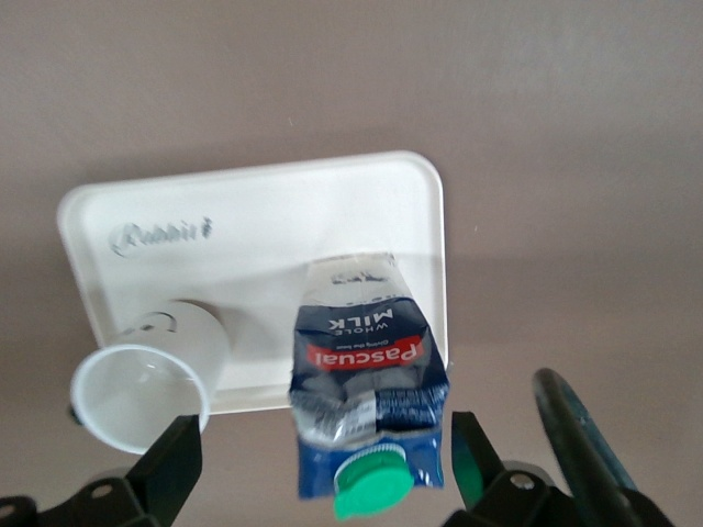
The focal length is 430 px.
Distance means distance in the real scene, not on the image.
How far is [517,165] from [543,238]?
0.226ft

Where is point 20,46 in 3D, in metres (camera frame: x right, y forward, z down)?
(-0.239, 0.302, -0.157)

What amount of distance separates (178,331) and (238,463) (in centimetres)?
19.9

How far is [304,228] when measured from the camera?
1.140ft

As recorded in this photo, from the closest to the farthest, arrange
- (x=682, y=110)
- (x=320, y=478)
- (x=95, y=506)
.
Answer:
(x=95, y=506), (x=320, y=478), (x=682, y=110)

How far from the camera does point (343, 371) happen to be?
190 mm

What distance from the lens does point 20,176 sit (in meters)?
0.331

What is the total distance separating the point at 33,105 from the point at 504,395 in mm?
472

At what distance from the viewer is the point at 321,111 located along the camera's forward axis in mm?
323

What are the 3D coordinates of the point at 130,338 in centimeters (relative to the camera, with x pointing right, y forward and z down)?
(-15.6, 29.4, 5.1)

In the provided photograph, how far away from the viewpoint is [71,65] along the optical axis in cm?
30.7

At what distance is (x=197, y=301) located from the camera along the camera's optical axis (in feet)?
1.202

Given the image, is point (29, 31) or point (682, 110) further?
point (682, 110)

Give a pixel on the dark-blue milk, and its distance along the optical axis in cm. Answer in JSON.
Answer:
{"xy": [369, 373], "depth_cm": 18.7}

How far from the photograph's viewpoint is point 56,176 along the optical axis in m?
0.332

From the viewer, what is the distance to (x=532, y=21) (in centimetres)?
30.6

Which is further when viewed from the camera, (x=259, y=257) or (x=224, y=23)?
(x=259, y=257)

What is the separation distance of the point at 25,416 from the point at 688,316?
63.4 cm
